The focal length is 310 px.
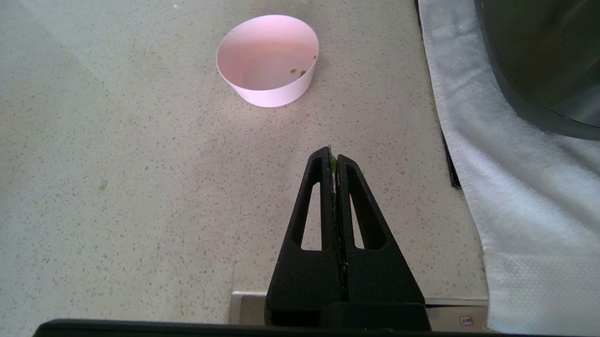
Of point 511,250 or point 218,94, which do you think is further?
point 218,94

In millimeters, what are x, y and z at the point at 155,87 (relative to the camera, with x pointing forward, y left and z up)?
(400, 192, 112)

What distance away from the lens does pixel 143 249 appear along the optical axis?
30.8 centimetres

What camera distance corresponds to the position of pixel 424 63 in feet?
1.219

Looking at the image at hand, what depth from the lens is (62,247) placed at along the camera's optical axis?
1.047 feet

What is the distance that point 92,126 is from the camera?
1.261 ft

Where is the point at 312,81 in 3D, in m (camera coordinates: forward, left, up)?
(0.379, -0.015, 0.114)

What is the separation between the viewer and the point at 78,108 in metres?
0.400

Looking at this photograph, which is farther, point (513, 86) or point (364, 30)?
point (364, 30)

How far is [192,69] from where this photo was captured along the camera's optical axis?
409mm

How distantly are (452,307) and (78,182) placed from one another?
411 mm

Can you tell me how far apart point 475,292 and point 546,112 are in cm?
16.9

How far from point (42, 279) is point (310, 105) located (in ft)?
1.106

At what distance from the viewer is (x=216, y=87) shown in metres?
0.390

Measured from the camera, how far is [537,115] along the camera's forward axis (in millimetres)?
274

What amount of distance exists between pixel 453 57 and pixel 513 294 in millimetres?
263

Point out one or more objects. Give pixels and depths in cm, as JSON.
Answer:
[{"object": "pink bowl", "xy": [267, 59], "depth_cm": 40.2}, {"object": "white cloth", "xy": [516, 187], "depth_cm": 28.5}]
